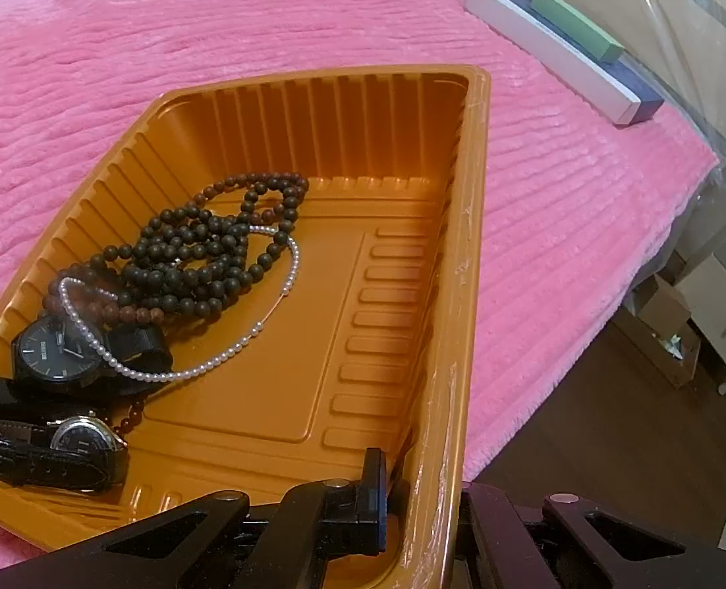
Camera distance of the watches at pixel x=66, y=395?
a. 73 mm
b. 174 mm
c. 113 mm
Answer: b
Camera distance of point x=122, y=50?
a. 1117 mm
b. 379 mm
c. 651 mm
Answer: b
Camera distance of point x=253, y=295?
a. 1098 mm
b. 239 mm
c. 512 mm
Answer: b
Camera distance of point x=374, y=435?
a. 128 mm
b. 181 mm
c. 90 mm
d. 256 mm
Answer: b
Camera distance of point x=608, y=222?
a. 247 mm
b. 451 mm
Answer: b
